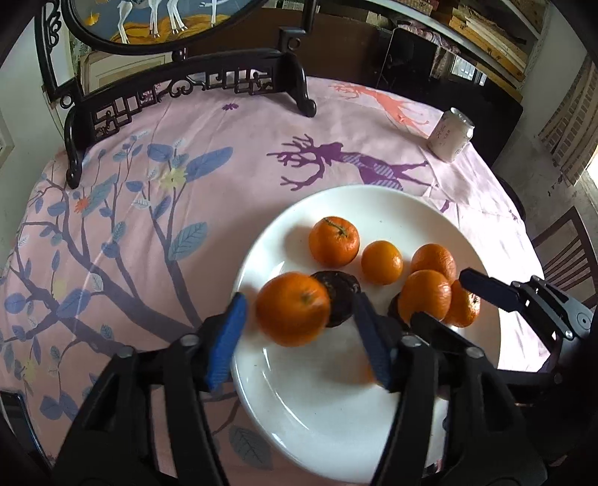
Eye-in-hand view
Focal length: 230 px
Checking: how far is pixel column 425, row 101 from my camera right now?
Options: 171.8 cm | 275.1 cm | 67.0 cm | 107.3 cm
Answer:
171.8 cm
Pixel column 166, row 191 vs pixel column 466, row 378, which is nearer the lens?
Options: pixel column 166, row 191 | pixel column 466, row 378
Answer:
pixel column 466, row 378
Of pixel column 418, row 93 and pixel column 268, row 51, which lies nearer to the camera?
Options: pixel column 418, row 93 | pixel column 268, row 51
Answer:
pixel column 268, row 51
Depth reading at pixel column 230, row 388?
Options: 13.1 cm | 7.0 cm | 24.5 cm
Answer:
13.1 cm
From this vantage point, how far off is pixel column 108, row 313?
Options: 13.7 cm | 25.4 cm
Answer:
13.7 cm
